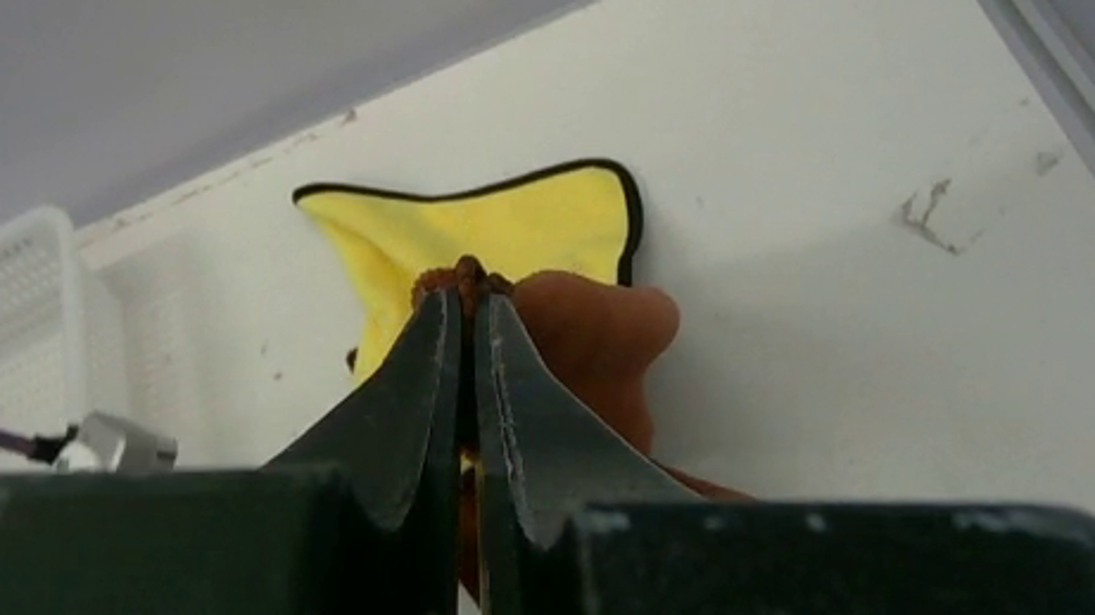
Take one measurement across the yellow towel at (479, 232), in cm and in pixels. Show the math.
Physical span ≈ 21.5 cm
Edge pixels: (350, 277), (633, 180)
Span in the image = √((633 − 350)² + (277 − 180)²) = 299 px
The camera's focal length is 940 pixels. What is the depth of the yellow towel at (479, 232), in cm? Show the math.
Depth = focal length × physical span ÷ span in the image = 940 × 21.5 ÷ 299 = 67.6 cm
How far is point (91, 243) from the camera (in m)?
0.818
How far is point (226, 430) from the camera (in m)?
0.673
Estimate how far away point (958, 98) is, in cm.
57.1
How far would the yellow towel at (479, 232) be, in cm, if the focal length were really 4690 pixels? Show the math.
Depth = focal length × physical span ÷ span in the image = 4690 × 21.5 ÷ 299 = 337.2 cm
